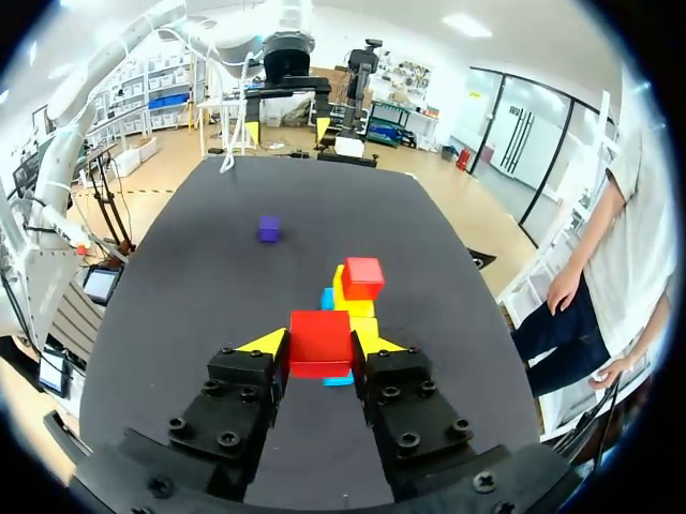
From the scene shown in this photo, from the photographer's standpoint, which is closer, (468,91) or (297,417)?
(297,417)

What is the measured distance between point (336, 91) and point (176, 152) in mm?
2611

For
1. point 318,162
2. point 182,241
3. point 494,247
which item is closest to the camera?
point 182,241

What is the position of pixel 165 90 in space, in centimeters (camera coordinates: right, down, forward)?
(-313.2, -307.2, 266.6)

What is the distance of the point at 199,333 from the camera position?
23.4 centimetres

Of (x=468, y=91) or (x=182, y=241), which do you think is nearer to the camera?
(x=182, y=241)

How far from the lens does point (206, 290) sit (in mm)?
280

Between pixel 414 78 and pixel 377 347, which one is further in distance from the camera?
pixel 414 78

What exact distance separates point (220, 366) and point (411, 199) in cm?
59.8

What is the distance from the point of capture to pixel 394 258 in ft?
1.286

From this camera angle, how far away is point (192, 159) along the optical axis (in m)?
2.229

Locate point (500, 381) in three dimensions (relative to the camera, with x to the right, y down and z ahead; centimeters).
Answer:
(26.5, 20.5, 22.9)

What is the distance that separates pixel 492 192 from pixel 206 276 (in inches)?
174.92

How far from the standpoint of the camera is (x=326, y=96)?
0.294 meters

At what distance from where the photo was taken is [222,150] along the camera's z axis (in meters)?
2.459

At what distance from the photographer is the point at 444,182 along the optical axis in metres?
2.944

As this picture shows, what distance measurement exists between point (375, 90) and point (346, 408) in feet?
15.182

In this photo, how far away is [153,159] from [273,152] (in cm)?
170.8

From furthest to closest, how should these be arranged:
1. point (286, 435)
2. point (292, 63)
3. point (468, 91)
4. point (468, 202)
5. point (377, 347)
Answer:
point (468, 91) → point (468, 202) → point (292, 63) → point (286, 435) → point (377, 347)

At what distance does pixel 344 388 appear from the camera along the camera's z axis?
221mm

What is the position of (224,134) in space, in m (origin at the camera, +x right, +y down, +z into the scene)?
(-1.310, -1.459, 2.381)

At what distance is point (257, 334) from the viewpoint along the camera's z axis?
0.828 feet

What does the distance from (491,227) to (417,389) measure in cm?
301.1
